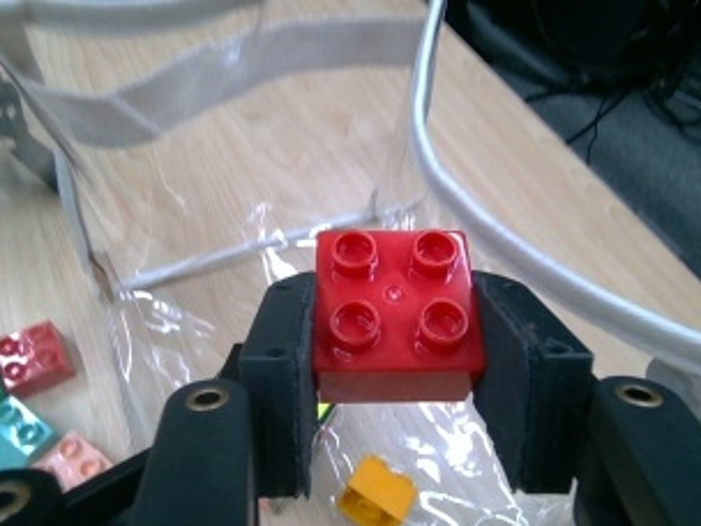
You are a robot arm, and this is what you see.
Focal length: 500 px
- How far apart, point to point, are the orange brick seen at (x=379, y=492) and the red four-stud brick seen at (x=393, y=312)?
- Around 17.5 cm, point to point.
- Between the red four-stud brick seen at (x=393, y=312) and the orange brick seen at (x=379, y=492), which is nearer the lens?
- The red four-stud brick, I think.
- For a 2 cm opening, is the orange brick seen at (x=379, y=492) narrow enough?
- no
